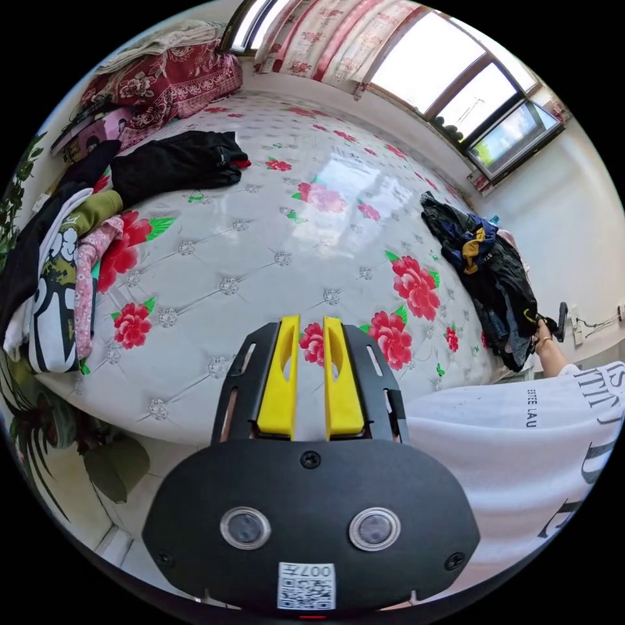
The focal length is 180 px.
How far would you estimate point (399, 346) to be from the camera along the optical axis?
1.228ft

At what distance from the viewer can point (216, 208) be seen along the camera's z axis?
31.7cm

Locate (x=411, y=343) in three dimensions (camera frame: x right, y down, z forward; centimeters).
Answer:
(22.1, 5.9, 39.1)

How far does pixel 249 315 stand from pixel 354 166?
0.734 meters

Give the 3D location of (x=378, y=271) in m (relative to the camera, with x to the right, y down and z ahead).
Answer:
(0.151, -0.113, 0.420)

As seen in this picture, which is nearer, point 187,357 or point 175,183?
point 187,357

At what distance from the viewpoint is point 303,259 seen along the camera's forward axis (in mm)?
352

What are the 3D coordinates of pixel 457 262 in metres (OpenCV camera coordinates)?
(0.562, -0.222, 0.580)

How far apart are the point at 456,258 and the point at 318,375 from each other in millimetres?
701

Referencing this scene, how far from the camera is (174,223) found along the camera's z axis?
27.2 cm

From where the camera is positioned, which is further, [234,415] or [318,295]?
[318,295]

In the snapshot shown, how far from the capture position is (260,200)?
0.363 m

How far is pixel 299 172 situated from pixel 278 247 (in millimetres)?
320

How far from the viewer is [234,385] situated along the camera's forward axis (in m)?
0.074

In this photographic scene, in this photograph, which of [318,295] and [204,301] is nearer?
[204,301]

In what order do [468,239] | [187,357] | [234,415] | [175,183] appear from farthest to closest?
1. [468,239]
2. [175,183]
3. [187,357]
4. [234,415]

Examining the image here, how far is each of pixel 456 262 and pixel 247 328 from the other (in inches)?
30.44

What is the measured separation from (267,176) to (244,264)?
12.03 inches

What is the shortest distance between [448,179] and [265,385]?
8.062ft

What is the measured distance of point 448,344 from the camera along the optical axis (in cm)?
45.0

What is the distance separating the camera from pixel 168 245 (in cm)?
25.8

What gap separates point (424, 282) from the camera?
482 mm

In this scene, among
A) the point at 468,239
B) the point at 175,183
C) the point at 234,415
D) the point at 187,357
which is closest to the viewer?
the point at 234,415
